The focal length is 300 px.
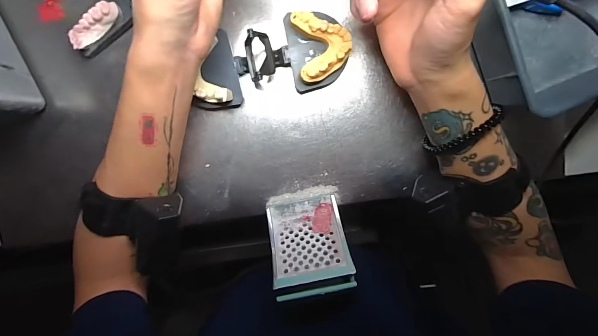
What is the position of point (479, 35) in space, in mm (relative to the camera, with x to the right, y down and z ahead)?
(178, -131, 294)

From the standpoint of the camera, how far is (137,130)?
231 mm

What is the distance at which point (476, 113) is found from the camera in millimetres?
236

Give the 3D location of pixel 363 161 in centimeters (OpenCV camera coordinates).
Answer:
(6.9, -0.7, 32.0)

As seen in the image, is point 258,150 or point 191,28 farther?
point 258,150

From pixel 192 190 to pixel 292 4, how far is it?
21.8 centimetres

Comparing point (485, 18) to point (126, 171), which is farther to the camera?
point (485, 18)

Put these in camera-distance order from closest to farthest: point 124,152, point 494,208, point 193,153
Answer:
point 124,152 < point 494,208 < point 193,153

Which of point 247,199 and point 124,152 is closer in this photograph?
point 124,152

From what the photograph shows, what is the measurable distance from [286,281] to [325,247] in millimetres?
51

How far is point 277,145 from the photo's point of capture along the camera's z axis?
0.31 metres

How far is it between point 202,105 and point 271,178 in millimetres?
101

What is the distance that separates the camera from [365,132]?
314 mm

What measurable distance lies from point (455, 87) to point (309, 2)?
0.17 m

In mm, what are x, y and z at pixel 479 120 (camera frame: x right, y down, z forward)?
(144, -38, 238)

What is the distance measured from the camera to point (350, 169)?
320mm

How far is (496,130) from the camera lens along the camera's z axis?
0.24m

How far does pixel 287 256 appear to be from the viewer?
291 mm

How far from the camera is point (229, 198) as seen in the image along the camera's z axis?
0.32 meters

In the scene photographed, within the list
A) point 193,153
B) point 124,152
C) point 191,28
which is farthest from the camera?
point 193,153

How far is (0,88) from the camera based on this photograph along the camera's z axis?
255 millimetres

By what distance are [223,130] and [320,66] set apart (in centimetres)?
11.9

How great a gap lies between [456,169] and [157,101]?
0.849ft
